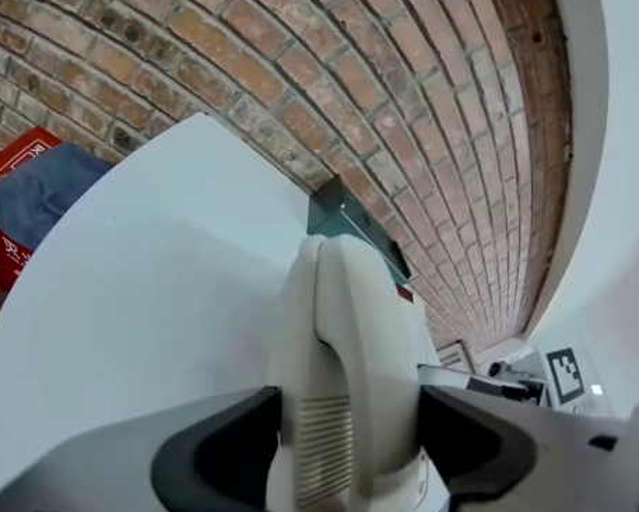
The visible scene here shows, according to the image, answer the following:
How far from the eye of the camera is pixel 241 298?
19.3cm

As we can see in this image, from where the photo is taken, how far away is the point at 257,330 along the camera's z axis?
18.6 cm

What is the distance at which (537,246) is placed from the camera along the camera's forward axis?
0.671 meters

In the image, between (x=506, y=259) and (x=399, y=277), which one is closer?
(x=399, y=277)

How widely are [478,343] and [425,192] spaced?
82.81 inches

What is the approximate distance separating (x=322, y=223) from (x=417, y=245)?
401mm

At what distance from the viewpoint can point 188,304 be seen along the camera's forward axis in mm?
153

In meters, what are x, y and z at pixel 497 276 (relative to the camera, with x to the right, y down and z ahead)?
(0.846, 0.076, 0.803)

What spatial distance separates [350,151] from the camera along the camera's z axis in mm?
406

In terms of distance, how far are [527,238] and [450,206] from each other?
0.502 metres

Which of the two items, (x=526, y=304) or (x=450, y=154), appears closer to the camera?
(x=450, y=154)

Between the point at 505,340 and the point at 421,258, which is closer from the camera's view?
the point at 421,258

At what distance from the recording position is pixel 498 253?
0.680 m

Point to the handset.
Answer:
[343, 386]

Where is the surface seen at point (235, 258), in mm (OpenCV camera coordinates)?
(-87, 1, 216)

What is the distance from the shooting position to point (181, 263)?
16.7cm

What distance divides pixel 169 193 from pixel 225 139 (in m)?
0.190

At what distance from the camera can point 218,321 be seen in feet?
0.539
